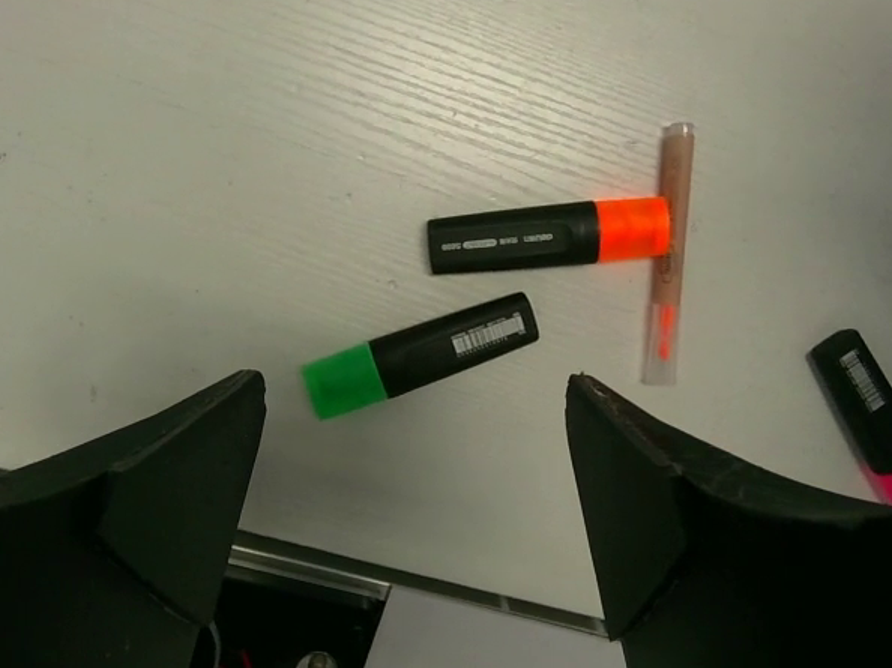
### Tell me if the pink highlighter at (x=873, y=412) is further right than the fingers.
yep

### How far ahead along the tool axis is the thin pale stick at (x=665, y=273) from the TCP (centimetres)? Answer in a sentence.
Along where the gripper points, the separation between its tips and the thin pale stick at (x=665, y=273) is 10.4 centimetres.

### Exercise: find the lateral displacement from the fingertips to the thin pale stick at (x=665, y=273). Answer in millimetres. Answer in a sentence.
Taken left-right from the claw, the thin pale stick at (x=665, y=273) is located 110 millimetres to the right.

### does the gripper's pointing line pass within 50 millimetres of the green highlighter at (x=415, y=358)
nope

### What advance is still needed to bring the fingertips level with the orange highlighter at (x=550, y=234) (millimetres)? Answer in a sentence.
The approach depth from the fingertips to the orange highlighter at (x=550, y=234) is about 105 millimetres.

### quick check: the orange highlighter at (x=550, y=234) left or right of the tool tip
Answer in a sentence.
To center on the orange highlighter at (x=550, y=234), the arm must translate right.

